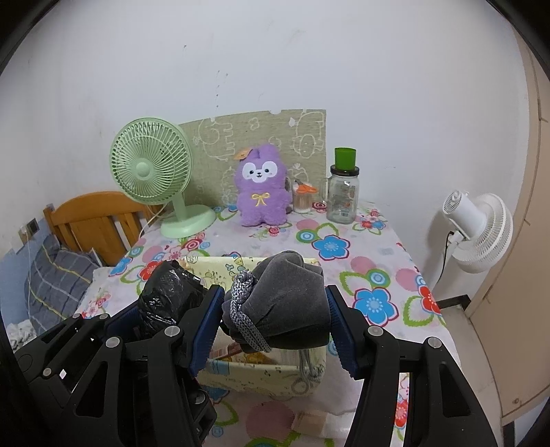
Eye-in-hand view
- In this picture, how far from the camera is the surface at x=282, y=87?
- 0.478 meters
- Tell me how far into the scene the surface at x=344, y=127 sits, measured from the camera.
- 0.527 meters
- camera to the purple plush at x=263, y=187 distance pls
- 0.520 meters
- Who's farther from the camera here, the surface at x=319, y=213 or the surface at x=134, y=279?
- the surface at x=319, y=213
- Estimate the distance between the camera and the surface at x=242, y=182.
- 0.538 meters
- What distance is the surface at x=229, y=128 from the camera at?
- 0.550 meters
- If you measured straight from the surface at x=242, y=182 to the purple plush at x=263, y=187 with a ruler, what would you get?
- 0.062 meters
